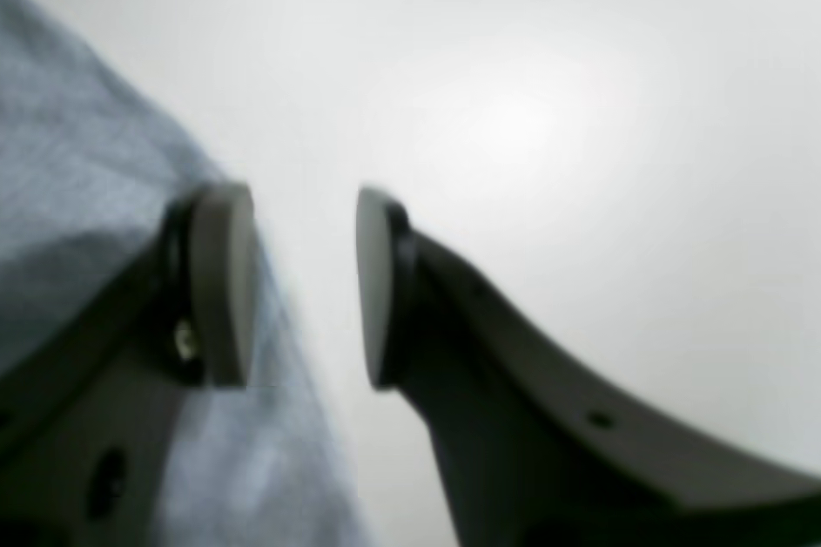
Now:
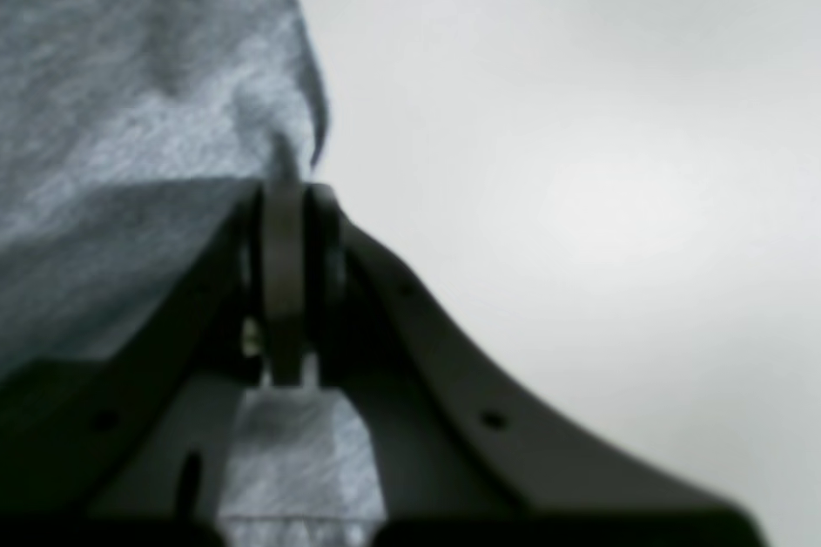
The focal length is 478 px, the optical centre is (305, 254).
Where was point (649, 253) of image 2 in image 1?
[327, 13]
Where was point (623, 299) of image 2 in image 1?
[318, 51]
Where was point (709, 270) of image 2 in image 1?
[380, 22]
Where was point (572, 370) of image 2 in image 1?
[293, 114]
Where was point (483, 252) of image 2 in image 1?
[193, 24]
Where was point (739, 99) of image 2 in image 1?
out of view
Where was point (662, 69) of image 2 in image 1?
out of view
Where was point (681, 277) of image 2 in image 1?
[359, 29]
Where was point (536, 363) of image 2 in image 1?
[262, 111]
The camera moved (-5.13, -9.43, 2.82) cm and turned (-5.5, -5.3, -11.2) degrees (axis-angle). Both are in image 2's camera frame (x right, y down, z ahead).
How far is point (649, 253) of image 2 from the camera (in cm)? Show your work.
Match in image 1: (327, 13)
Lens distortion: small
With the camera's turn undone = (327, 13) rotated by (5.5, 5.3, 11.2) degrees = (428, -37)
Parallax in y = -37 - 253 = -290 px
Pixels from centre = -37 - 254 = -291 px
Depth = (focal length * move down - pixels from centre * move ahead) / parallax = (478 * (-9.43) - (-291) * 2.82) / (-290) = (-4507.54 - (-820.62)) / (-290) = -3686.92 / (-290) = 12.7 cm
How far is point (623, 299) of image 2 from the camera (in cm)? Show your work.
Match in image 1: (318, 51)
Lens distortion: small
With the camera's turn undone = (318, 51) rotated by (5.5, 5.3, 11.2) degrees = (410, 3)
Parallax in y = 3 - 299 = -296 px
Pixels from centre = 3 - 254 = -251 px
Depth = (focal length * move down - pixels from centre * move ahead) / parallax = (478 * (-9.43) - (-251) * 2.82) / (-296) = (-4507.54 - (-707.82)) / (-296) = -3799.72 / (-296) = 12.8 cm
